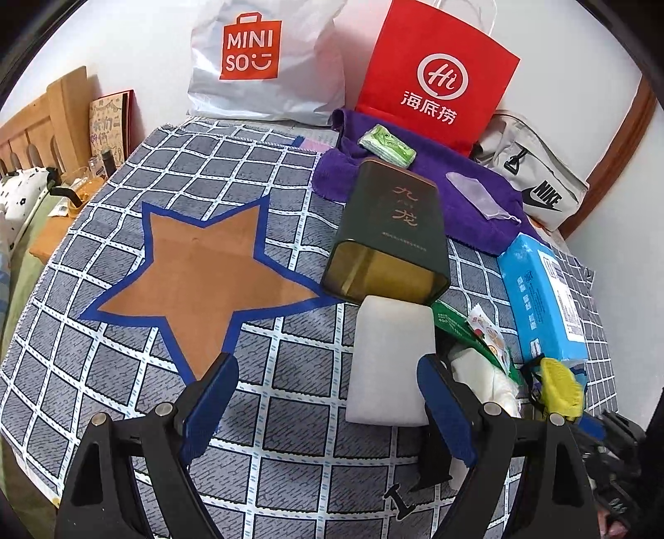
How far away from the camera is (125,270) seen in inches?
6.16

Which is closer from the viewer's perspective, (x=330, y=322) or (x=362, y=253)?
(x=362, y=253)

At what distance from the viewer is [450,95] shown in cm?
29.0

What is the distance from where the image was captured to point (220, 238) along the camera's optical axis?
0.195 metres

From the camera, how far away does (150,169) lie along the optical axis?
0.717 feet

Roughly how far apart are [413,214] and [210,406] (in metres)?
0.170

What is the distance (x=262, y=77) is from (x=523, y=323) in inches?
17.16

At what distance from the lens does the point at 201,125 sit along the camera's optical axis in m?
0.281

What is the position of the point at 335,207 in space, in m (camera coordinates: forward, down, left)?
(0.247, -0.080, -0.008)

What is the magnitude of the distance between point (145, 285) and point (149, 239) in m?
0.046

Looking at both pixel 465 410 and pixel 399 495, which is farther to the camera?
pixel 399 495

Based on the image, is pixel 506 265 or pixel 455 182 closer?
pixel 506 265

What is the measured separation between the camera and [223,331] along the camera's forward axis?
0.517 ft

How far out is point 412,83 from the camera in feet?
0.948

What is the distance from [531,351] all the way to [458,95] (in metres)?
0.391

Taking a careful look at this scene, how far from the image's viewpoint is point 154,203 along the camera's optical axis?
195 mm

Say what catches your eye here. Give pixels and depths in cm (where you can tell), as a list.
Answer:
- foam block (389, 353): 14.4 cm
- dark green tin (393, 223): 16.1 cm
- Miniso bag (266, 62)
- pouch (558, 386)

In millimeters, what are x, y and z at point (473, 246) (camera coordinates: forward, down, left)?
(268, -50, -175)
